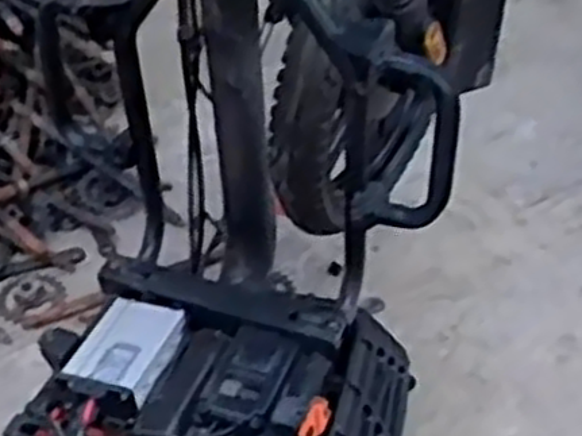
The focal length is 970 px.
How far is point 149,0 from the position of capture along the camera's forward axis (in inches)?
29.67

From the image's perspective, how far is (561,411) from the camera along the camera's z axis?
3.696ft

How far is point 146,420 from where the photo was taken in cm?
78.6

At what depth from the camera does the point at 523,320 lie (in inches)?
47.97

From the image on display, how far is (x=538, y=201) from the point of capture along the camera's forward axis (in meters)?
1.399

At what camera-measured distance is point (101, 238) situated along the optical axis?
133.1cm

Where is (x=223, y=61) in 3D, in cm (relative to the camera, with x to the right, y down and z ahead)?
(-5.0, -11.6, 75.0)

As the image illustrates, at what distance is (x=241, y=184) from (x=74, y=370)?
0.207 meters

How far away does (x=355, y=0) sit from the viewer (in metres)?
0.896

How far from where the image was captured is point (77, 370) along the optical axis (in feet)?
2.622

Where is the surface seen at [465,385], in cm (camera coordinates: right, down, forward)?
(21.3, 20.5, 115.7)

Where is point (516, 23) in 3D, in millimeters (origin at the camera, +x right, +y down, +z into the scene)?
(373, -316, 1621)

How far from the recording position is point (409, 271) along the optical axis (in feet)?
4.180
